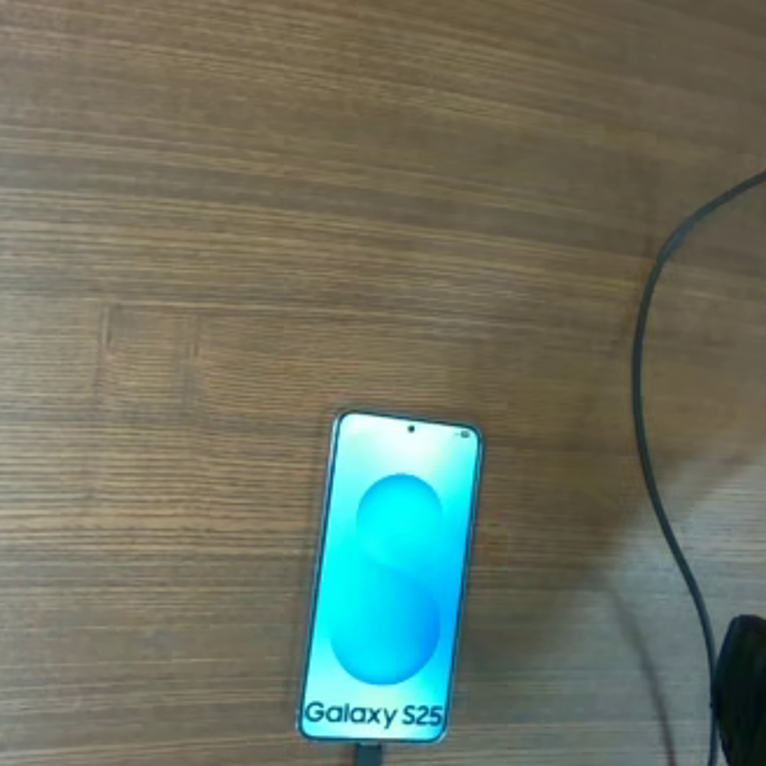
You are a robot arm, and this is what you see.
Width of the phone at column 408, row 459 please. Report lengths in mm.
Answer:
68 mm
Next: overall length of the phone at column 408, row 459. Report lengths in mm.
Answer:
144 mm
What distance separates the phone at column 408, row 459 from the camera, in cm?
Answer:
34 cm
